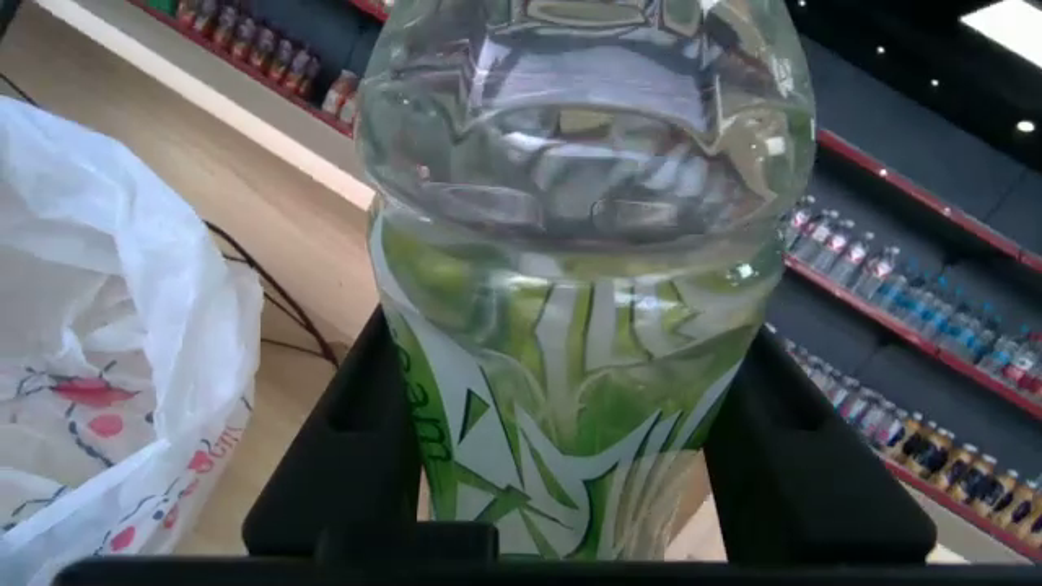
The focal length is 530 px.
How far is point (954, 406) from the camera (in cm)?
164.9
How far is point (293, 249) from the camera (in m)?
0.554
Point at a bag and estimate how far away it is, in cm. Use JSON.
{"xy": [127, 498], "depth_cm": 25.3}
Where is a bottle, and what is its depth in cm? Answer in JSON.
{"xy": [831, 251], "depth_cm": 155.3}
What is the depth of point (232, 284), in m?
0.333
